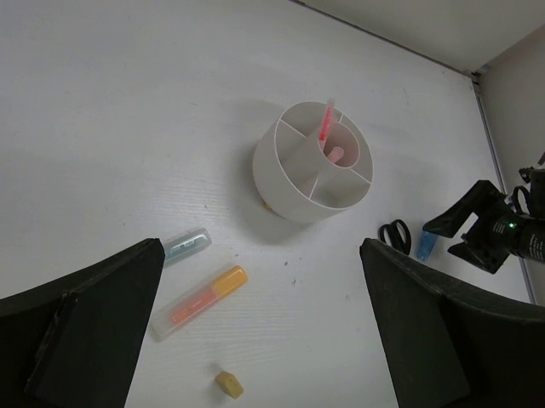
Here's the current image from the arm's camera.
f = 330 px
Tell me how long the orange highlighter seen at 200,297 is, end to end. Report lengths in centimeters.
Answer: 12.0 cm
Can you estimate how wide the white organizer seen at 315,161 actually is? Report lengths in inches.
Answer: 6.4 in
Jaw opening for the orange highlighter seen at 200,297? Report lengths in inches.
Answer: 1.1 in
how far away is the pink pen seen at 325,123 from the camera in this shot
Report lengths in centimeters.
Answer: 36.6 cm
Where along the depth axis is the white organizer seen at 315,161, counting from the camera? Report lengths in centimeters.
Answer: 39.3 cm
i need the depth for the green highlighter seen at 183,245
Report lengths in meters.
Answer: 0.385 m
